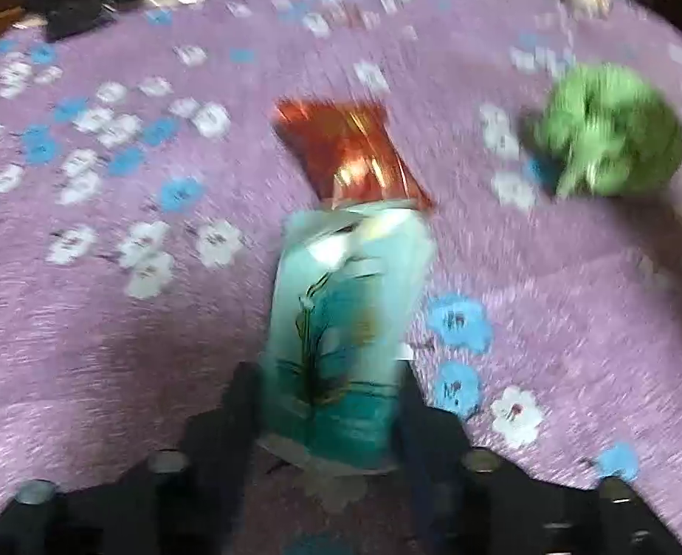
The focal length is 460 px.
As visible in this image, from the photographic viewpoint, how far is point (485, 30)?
34.6 cm

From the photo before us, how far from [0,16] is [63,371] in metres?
0.751

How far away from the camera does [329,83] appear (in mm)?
256

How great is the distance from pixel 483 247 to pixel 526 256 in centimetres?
2.0

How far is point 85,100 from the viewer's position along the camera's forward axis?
24.0 cm

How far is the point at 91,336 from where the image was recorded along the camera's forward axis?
0.143 metres

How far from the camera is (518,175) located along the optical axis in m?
0.215

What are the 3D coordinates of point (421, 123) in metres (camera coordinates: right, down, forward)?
(0.044, -0.084, 0.236)

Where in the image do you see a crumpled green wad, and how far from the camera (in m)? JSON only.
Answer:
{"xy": [609, 140], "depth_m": 0.192}

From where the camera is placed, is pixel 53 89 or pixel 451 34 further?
pixel 451 34

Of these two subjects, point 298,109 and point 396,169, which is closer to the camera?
point 396,169

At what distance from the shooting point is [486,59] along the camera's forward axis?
0.995 ft

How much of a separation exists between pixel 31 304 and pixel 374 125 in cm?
16.0

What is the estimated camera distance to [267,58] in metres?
0.276

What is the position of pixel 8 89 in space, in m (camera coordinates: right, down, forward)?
(-0.245, -0.137, 0.247)

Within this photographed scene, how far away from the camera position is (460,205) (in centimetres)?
19.7

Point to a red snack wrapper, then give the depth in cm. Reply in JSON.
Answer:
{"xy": [348, 151], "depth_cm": 17.2}

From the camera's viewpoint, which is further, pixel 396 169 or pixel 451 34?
pixel 451 34

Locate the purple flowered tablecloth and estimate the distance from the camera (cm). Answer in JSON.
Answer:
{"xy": [34, 355], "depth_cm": 13.5}

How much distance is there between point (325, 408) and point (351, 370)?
1.1cm
